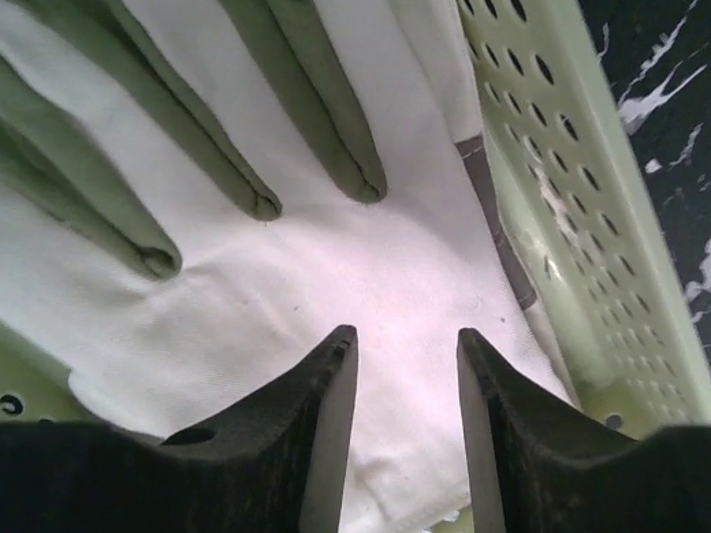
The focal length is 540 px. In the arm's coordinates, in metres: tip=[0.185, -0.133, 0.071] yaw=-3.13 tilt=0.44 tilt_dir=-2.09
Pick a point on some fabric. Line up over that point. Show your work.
Fabric: pixel (196, 14)
Where the gripper would land: (379, 266)
Gap right in the picture ≈ -0.046 m
Gap up in the picture ≈ 0.082 m
Picture right, in the arm's axes = (cos(yaw), sin(yaw)) = (cos(-3.13), sin(-3.13)) = (-1.000, -0.012)
Picture up, in the arm's axes = (-sin(yaw), cos(yaw)) = (0.012, -1.000)
Move = gap right × picture right + gap up × picture up = -0.046 × (-1.000, -0.012) + 0.082 × (0.012, -1.000) = (0.047, -0.081) m
New position = tip + move = (0.185, -0.133) + (0.047, -0.081) = (0.232, -0.214) m
Distance to move = √(0.047² + (-0.081)²) = 0.094 m
Already lined up (within 0.02 m)? 0.094 ≥ 0.02, so no
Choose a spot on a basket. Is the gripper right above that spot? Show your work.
Basket: pixel (579, 219)
Where the gripper would land: (379, 266)
Gap right in the picture ≈ 0.054 m
Gap up in the picture ≈ 0.026 m
Picture right, in the arm's axes = (cos(yaw), sin(yaw)) = (cos(-3.13), sin(-3.13)) = (-1.000, -0.012)
Picture up, in the arm's axes = (-sin(yaw), cos(yaw)) = (0.012, -1.000)
Move = gap right × picture right + gap up × picture up = 0.054 × (-1.000, -0.012) + 0.026 × (0.012, -1.000) = (-0.054, -0.027) m
New position = tip + move = (0.185, -0.133) + (-0.054, -0.027) = (0.131, -0.160) m
Distance to move = √((-0.054)² + (-0.027)²) = 0.060 m
Lined up (within 0.02 m)? 0.060 ≥ 0.02, so no
